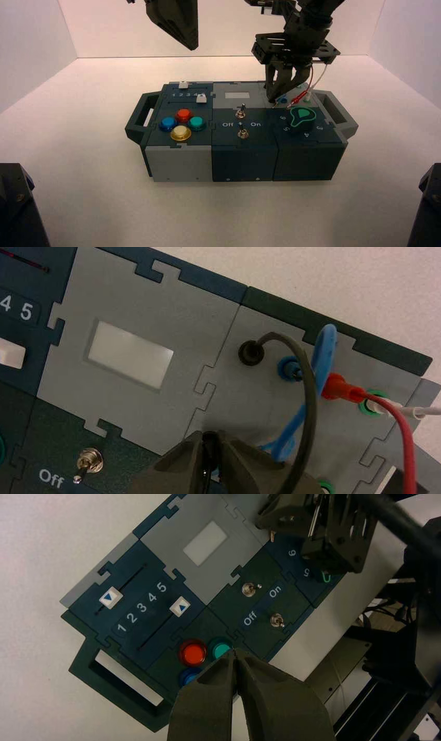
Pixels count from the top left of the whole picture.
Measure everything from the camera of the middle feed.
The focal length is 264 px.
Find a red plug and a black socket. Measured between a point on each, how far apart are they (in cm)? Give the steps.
Red plug: pixel (340, 387), depth ≈ 12.6 cm
Black socket: pixel (251, 354), depth ≈ 14.1 cm
Gap across the image ≈ 4.4 cm
Depth gap = 14.1 - 12.6 = 1.5 cm
Straight-line distance = sqrt(gap across the image^2 + depth gap^2) = sqrt(4.4^2 + 1.5^2) = 4.6 cm
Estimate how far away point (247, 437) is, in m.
0.152
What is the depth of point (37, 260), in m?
0.155
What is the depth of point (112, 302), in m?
0.152
